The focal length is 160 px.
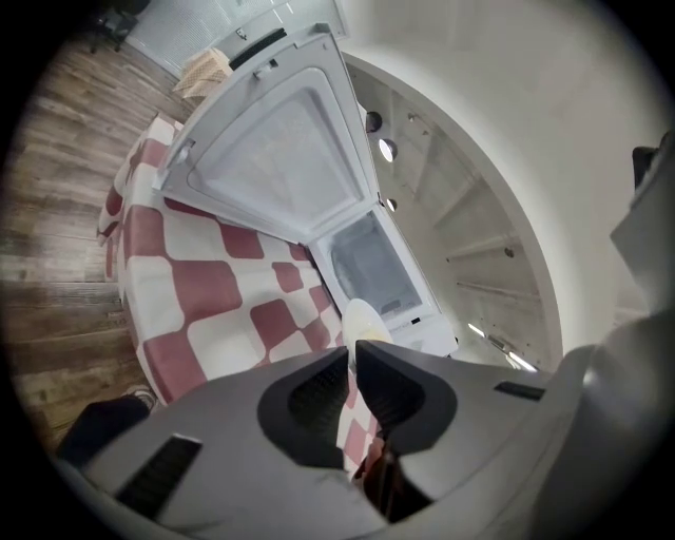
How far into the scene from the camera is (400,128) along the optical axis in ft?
9.09

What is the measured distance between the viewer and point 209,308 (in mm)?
143

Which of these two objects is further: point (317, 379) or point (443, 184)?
point (443, 184)

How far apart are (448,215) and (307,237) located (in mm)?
4138

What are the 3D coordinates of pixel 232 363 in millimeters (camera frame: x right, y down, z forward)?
(-120, 102, 135)

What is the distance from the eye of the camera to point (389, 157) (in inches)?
103.56

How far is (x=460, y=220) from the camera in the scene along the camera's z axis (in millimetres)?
3026

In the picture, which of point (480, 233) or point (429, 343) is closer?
point (429, 343)

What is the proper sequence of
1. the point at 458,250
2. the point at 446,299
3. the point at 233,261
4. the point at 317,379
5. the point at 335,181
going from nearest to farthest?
1. the point at 317,379
2. the point at 233,261
3. the point at 335,181
4. the point at 458,250
5. the point at 446,299

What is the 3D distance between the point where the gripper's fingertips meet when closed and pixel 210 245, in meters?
0.22

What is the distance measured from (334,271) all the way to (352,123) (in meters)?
0.35

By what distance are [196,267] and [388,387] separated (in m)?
0.22

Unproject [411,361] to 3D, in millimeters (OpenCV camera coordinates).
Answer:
(34, 47, 70)

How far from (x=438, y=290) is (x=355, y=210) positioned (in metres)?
4.99

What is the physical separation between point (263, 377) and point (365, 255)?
60.3 centimetres

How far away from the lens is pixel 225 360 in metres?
0.13

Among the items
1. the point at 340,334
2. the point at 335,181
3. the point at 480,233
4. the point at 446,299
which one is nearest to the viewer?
the point at 335,181

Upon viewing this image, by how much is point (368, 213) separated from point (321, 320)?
11.71 inches

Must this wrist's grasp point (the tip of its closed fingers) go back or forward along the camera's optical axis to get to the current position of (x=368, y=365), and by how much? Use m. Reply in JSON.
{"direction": "back", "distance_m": 0.021}

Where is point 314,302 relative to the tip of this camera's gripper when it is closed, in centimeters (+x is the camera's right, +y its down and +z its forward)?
(-7.8, 2.7, 25.8)

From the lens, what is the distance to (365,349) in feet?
0.30

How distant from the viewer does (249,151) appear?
0.14 metres

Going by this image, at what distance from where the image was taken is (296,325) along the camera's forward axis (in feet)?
0.89

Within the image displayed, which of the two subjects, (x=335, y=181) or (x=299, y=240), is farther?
(x=299, y=240)

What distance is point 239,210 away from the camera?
8.36 inches

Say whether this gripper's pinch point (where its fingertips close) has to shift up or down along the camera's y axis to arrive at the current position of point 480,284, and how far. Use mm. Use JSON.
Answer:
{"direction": "down", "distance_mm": 349}

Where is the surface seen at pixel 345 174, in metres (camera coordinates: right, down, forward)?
(0.002, -0.169, 0.263)
